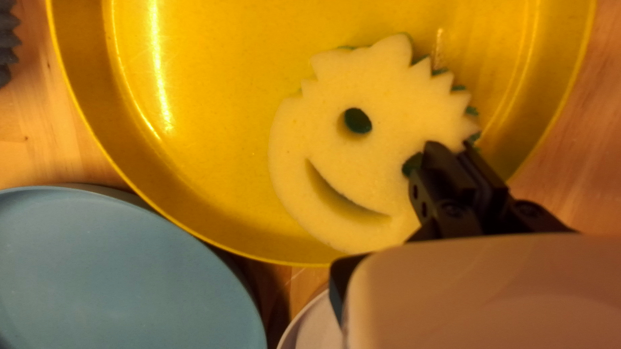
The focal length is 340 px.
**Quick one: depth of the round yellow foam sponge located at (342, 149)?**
Its depth is about 0.157 m.

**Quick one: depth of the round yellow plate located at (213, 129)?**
Its depth is about 0.204 m.

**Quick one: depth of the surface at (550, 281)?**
Its depth is about 0.068 m.

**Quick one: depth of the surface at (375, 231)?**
Its depth is about 0.165 m.

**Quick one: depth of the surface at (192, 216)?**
Its depth is about 0.213 m.

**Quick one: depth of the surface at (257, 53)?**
Its depth is about 0.185 m.

